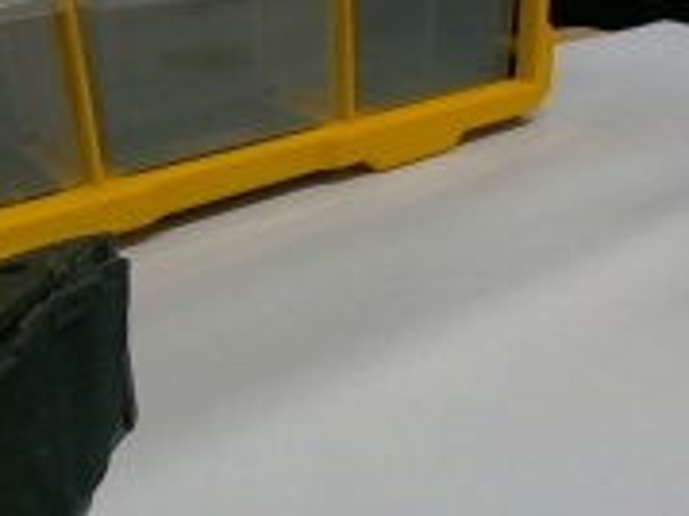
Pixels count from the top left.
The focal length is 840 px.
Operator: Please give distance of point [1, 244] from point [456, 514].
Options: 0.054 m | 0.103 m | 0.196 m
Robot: 0.196 m
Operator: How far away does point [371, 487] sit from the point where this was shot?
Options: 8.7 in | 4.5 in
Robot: 8.7 in
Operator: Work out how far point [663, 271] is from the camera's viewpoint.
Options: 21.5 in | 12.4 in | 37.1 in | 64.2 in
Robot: 12.4 in
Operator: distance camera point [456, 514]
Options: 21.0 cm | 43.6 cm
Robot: 21.0 cm
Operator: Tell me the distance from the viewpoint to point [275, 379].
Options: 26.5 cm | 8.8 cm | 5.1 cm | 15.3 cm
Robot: 26.5 cm
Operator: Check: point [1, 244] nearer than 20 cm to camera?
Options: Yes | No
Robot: No
